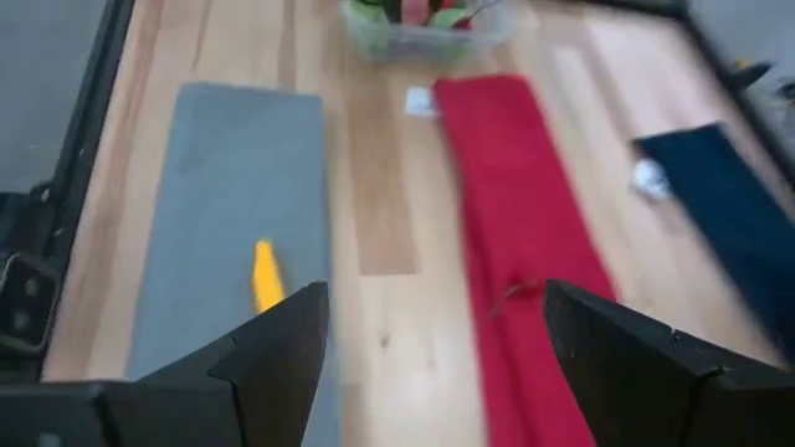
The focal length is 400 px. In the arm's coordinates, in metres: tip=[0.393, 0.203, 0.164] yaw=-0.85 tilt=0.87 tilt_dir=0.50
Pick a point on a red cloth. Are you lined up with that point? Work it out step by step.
Red cloth: at (526, 234)
Where the gripper would land if lowered vertically: (344, 376)
Gap right in the image ≈ 0.147 m
Gap up in the image ≈ 0.121 m
Image right, in the arm's axes = (cos(yaw), sin(yaw)) = (cos(-0.85), sin(-0.85)) = (0.660, -0.751)
Image up, in the arm's axes = (-sin(yaw), cos(yaw)) = (0.751, 0.660)
Move = gap right × image right + gap up × image up = 0.147 × (0.660, -0.751) + 0.121 × (0.751, 0.660) = (0.188, -0.031) m
Goal = tip + move = (0.393, 0.203) + (0.188, -0.031) = (0.581, 0.172) m
Distance to move = √(0.188² + (-0.031)²) = 0.191 m
Lined up (within 0.02 m)? 0.191 ≥ 0.02, so no
